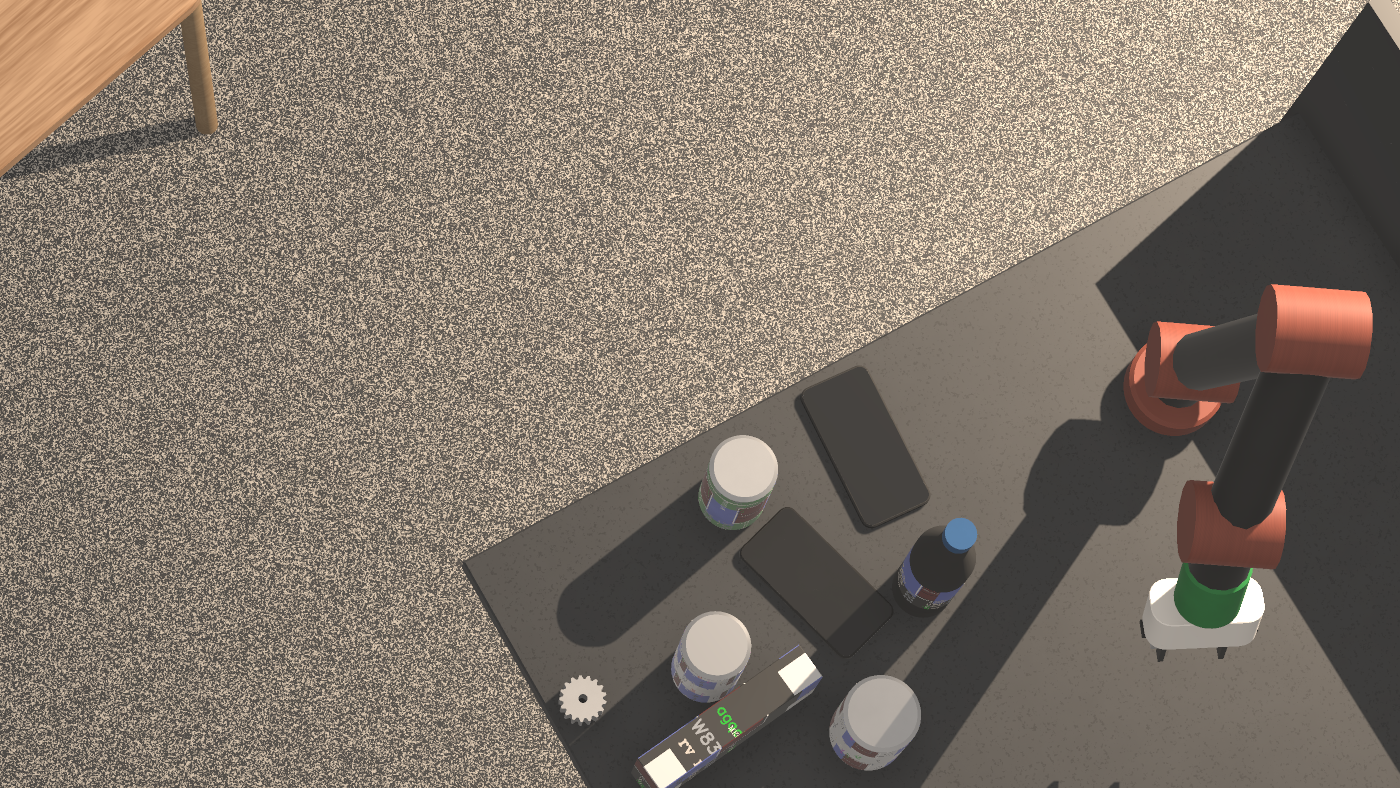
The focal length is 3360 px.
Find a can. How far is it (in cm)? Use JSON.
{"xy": [738, 482], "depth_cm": 318.5}
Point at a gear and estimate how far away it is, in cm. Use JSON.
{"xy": [576, 706], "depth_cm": 321.4}
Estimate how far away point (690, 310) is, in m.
4.315
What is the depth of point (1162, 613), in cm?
309.7
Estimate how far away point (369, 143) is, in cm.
433.7
